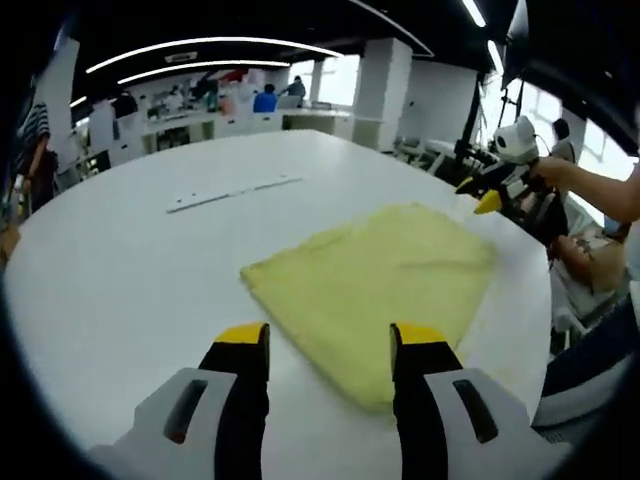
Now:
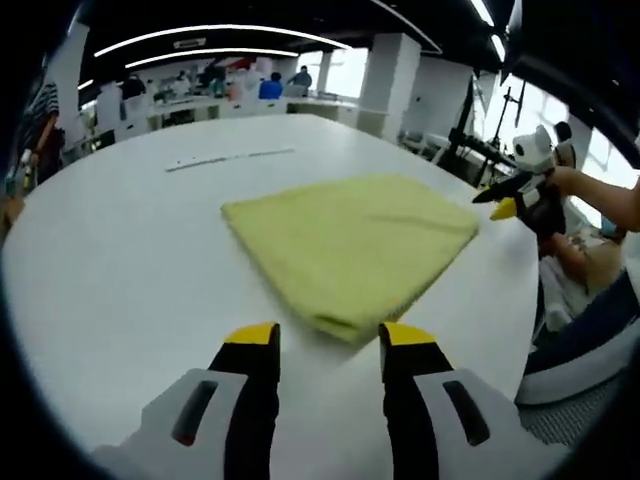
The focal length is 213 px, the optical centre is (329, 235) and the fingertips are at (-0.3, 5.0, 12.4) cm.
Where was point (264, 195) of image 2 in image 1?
[283, 248]
